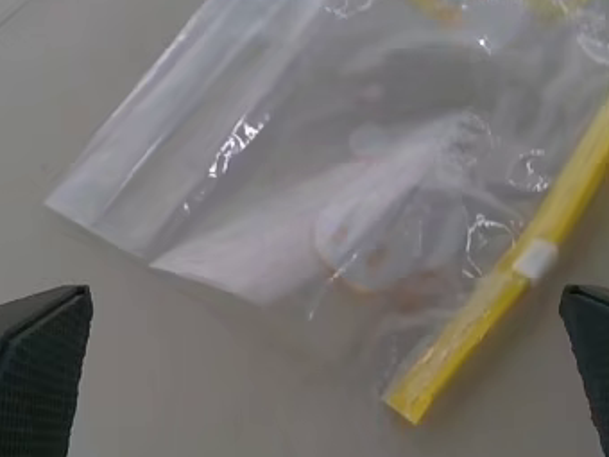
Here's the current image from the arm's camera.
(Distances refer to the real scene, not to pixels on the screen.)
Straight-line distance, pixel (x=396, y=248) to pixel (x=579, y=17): 10.4cm.
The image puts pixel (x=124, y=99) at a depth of 24.4cm.
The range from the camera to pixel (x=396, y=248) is 19.7cm.
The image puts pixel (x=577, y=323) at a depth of 10.2cm.
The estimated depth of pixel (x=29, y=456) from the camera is 7.3cm.
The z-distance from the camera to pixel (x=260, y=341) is 18.6cm.
